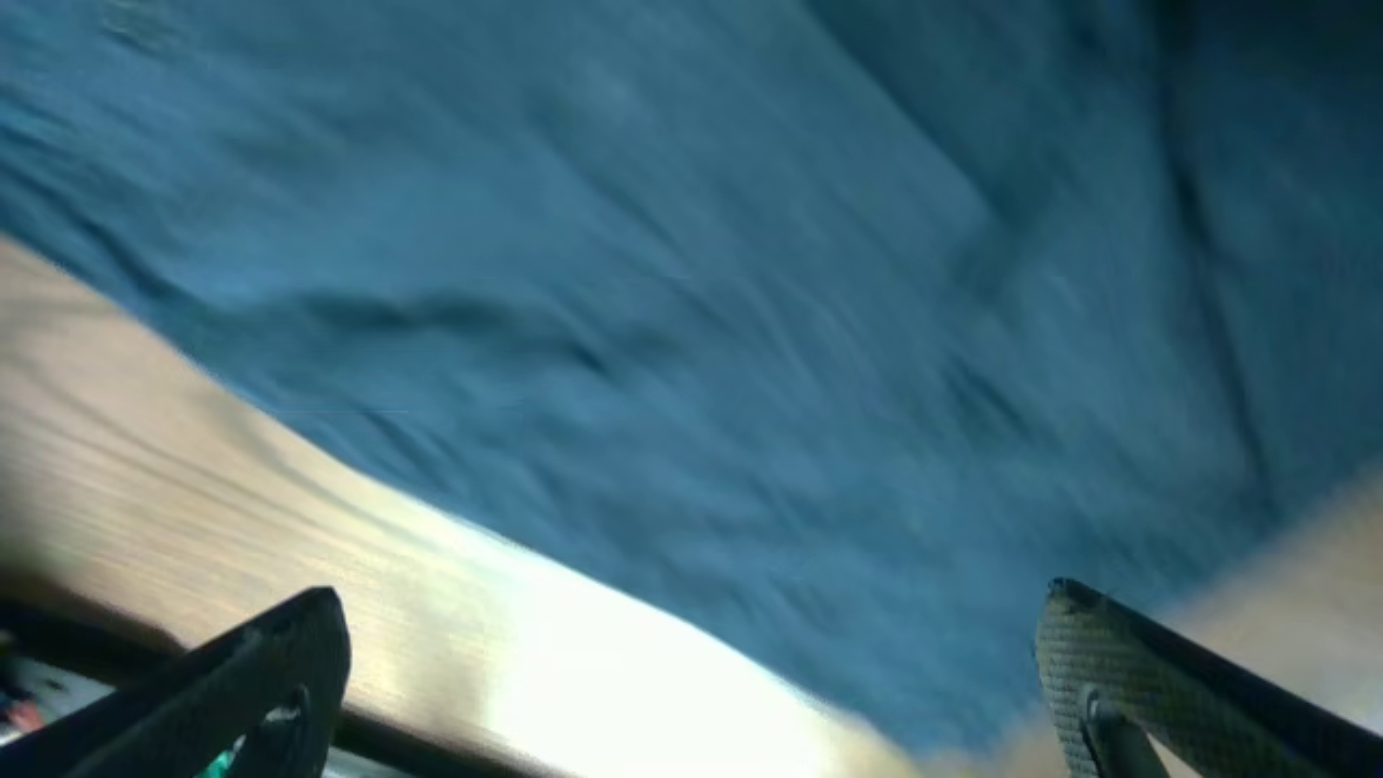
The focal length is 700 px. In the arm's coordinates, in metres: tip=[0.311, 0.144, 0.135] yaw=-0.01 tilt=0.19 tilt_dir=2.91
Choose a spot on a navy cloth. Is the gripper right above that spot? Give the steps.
Navy cloth: pixel (837, 303)
Where the gripper would land: (772, 325)
Gap right in the image ≈ 0.021 m
Gap up in the image ≈ 0.009 m
Image right, in the arm's axes = (cos(yaw), sin(yaw)) = (cos(-0.01), sin(-0.01)) = (1.000, -0.010)
Image up, in the arm's axes = (-sin(yaw), cos(yaw)) = (0.010, 1.000)
Move = gap right * image right + gap up * image up = 0.021 * (1.000, -0.010) + 0.009 * (0.010, 1.000) = (0.021, 0.009) m
Target = tip + move = (0.311, 0.144) + (0.021, 0.009) = (0.332, 0.153) m
Distance to move = sqrt(0.021^2 + 0.009^2) = 0.023 m
Lined up (within 0.02 m)? 0.023 >= 0.02, so no
